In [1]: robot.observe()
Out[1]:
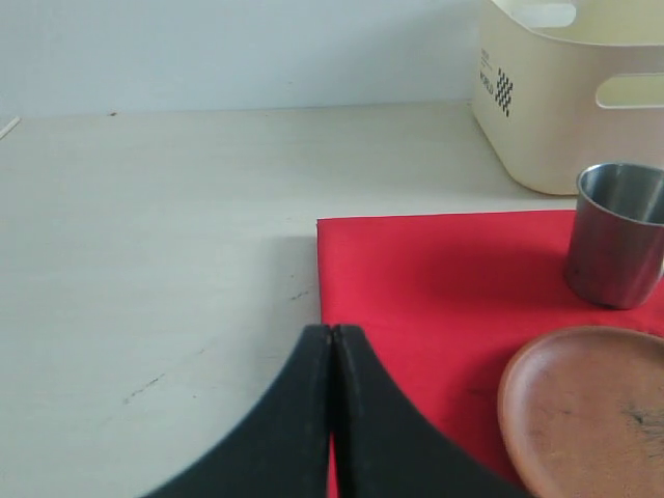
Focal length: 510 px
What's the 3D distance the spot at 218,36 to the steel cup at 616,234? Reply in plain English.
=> The spot at 218,36 and the steel cup at 616,234 sit about 475 mm from each other.
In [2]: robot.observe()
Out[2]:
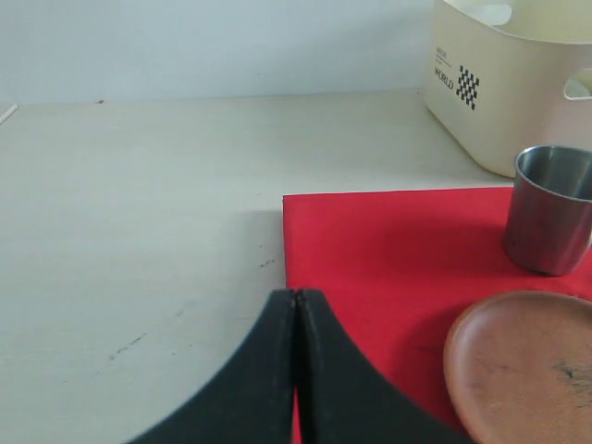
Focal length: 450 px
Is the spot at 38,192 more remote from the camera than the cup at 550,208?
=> yes
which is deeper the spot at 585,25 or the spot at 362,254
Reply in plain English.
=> As for the spot at 585,25 and the spot at 362,254, the farther away is the spot at 585,25.
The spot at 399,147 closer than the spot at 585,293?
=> no
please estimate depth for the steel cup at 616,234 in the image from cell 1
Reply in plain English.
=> The steel cup at 616,234 in the image from cell 1 has a depth from the camera of 314 mm.
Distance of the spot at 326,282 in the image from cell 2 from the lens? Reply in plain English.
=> The spot at 326,282 in the image from cell 2 is at a depth of 346 mm.
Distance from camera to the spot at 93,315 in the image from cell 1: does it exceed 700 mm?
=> no
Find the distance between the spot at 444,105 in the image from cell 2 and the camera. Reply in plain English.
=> Seen from the camera, the spot at 444,105 in the image from cell 2 lies at a depth of 541 mm.
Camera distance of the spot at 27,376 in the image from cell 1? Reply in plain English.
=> From where the picture was taken, the spot at 27,376 in the image from cell 1 is about 324 mm away.
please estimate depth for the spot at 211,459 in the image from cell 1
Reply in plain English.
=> The depth of the spot at 211,459 in the image from cell 1 is 66 mm.
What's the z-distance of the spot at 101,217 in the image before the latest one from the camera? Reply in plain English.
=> The z-distance from the camera to the spot at 101,217 in the image before the latest one is 467 mm.
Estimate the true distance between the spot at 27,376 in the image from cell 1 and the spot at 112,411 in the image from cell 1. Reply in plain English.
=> Going straight from the spot at 27,376 in the image from cell 1 to the spot at 112,411 in the image from cell 1 covers 68 mm.
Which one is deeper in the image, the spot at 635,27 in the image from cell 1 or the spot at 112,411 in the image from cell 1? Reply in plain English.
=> Checking the spot at 112,411 in the image from cell 1 against the spot at 635,27 in the image from cell 1, the farther from the camera turns out to be the spot at 635,27 in the image from cell 1.
